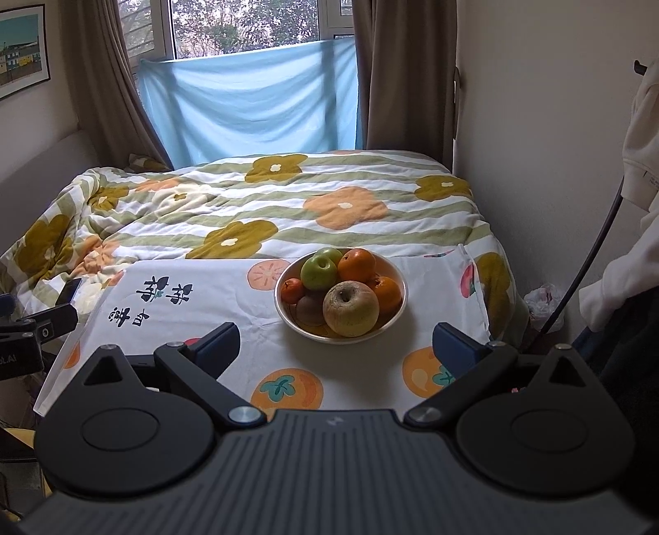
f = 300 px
Input: The surface at (290, 169) or the persimmon-print white cloth located at (231, 296), which one's closer? Tell me briefly.
Output: Going with the persimmon-print white cloth located at (231, 296).
Input: Could you tell me how far apart the persimmon-print white cloth located at (231, 296) and the surface at (294, 483) really are? Roughly is fine. Tell me briefly.
Output: Estimated: 49 cm.
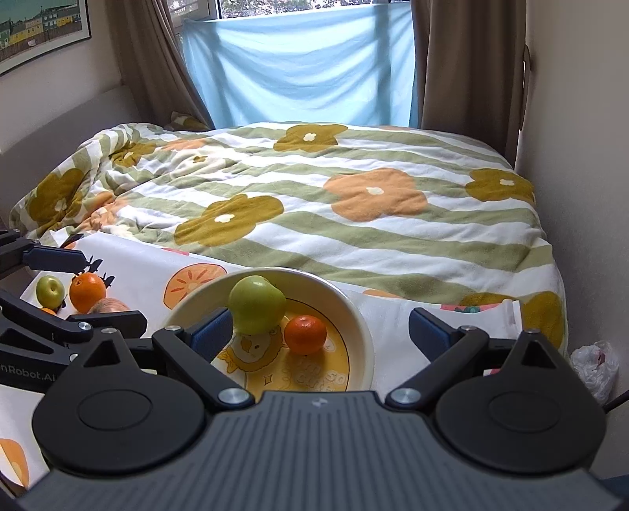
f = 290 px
Input: The blue sheet located at (298, 66) or the surface at (337, 318), which one's closer? Tell me briefly.
Output: Going with the surface at (337, 318).
Input: Could you tell me how far apart the blue sheet located at (298, 66) and the surface at (191, 309) really are? Roughly is fine. Tell me briefly.
Output: Estimated: 144 cm.
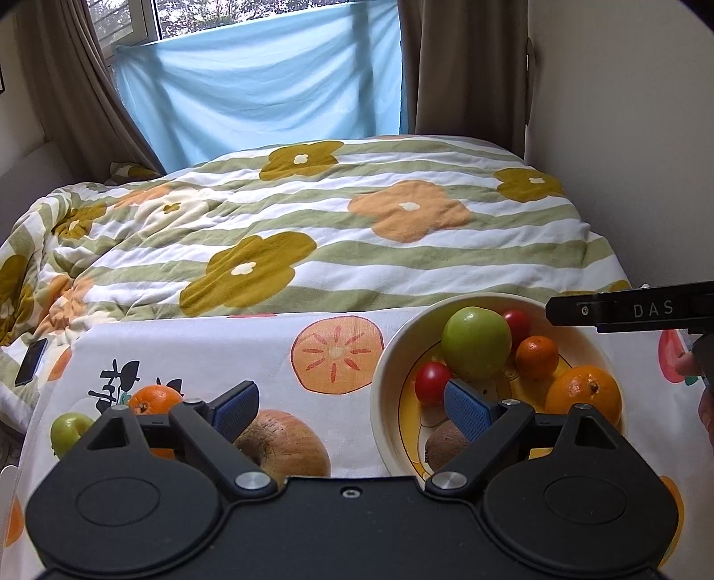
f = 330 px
Input: The small mandarin located at (537, 357) or the brown pear located at (286, 442), which one's closer? Tell me briefly.
Output: Going with the brown pear.
Input: Could you tell me how far apart the brown pear located at (286, 442) and the cream bowl located at (388, 357) really are? Roughly is fine. Tell me briefly.
Output: Estimated: 10 cm.
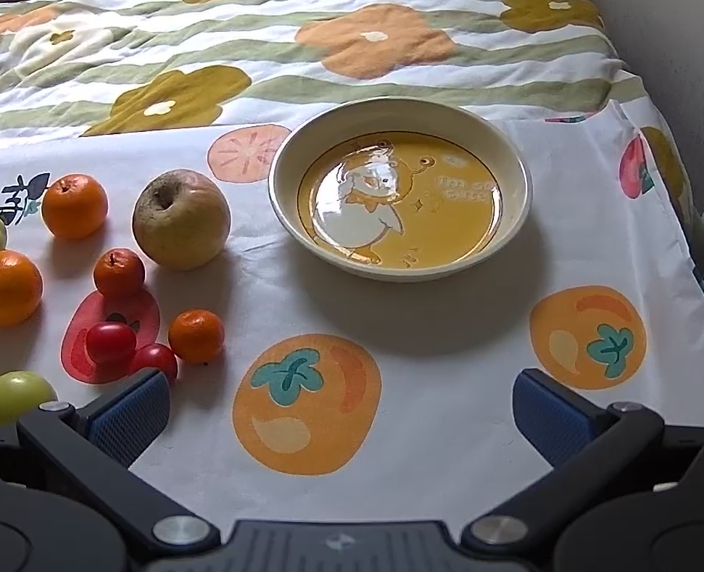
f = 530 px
Input: The surface at (225, 333) or the surface at (212, 135), which one's closer? Tell me briefly.
Output: Going with the surface at (225, 333).
Input: Could you tell me how far apart the surface at (225, 333) and the cream plate located at (512, 166) really are? Roughly is fine. Tell me briefly.
Output: Estimated: 25 cm.
